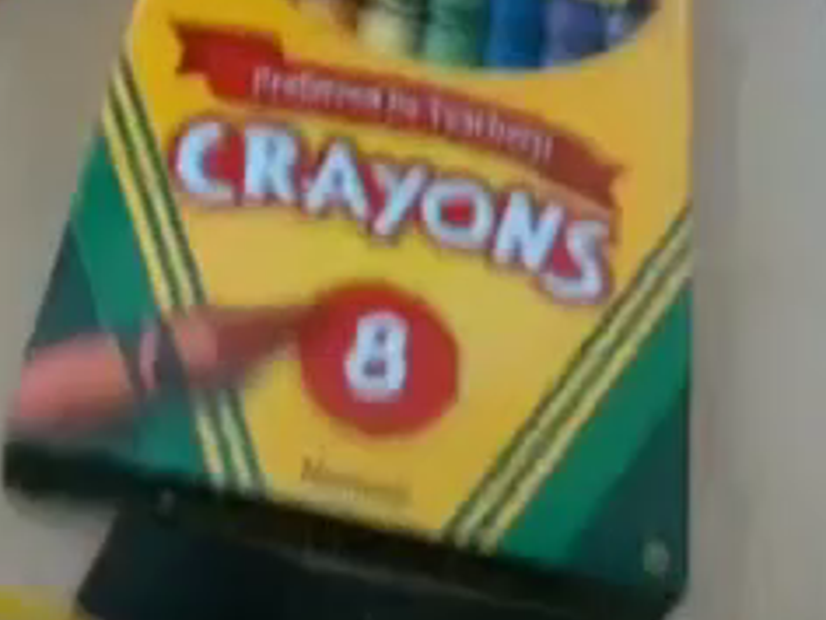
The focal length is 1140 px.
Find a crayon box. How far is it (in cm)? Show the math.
Location: (358, 348)
Edge pixels: (91, 140), (690, 270)
Apparent size = sqrt((690 - 91)^2 + (270 - 140)^2) = 613 px
Real size: about 6.9 cm
Depth = focal length * real size / apparent size = 1140 * 6.9 / 613 = 12.8 cm
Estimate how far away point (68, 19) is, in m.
0.14
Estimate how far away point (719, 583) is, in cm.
12.6
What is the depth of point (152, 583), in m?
0.11
